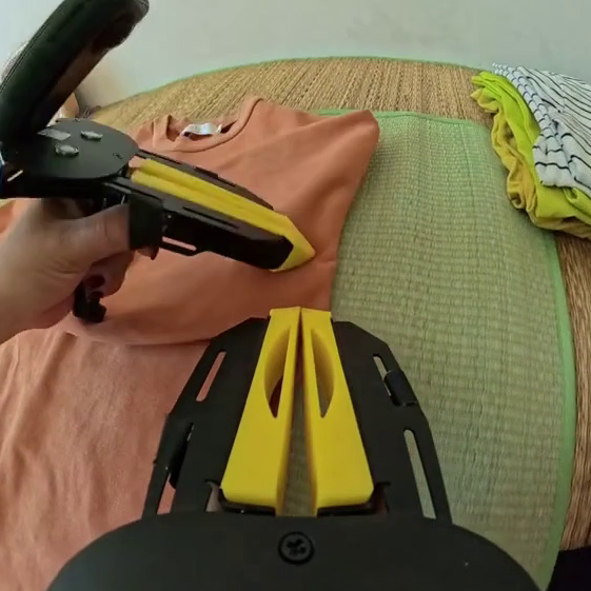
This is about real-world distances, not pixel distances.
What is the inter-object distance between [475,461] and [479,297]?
121 mm

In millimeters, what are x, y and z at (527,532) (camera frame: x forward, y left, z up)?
(108, -145, -143)

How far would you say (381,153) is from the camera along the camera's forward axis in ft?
1.041

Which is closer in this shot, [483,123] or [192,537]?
[192,537]

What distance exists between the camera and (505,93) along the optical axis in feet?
0.881

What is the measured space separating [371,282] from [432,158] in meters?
0.189

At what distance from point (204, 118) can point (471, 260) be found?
48.0cm

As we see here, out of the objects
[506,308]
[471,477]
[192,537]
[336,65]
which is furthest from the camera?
[336,65]

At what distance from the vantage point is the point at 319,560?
3.9cm

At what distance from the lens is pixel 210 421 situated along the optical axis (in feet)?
0.235

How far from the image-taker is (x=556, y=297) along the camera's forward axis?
18.7 cm

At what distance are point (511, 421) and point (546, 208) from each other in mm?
179

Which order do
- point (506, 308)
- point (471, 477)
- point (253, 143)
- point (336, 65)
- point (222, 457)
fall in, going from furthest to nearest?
point (336, 65) → point (253, 143) → point (506, 308) → point (471, 477) → point (222, 457)

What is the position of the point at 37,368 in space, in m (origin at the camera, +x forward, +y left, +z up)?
(0.245, 0.285, -0.073)

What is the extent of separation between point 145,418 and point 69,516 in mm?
123

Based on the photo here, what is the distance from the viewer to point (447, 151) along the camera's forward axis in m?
0.302

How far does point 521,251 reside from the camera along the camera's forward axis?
21.6 cm

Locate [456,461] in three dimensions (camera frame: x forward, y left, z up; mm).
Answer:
(147, -100, -100)

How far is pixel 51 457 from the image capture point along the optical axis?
0.623ft

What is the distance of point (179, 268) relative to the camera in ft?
0.835

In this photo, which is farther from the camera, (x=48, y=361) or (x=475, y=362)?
(x=48, y=361)

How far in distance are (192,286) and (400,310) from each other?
168 millimetres

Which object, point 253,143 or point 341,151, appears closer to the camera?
point 341,151
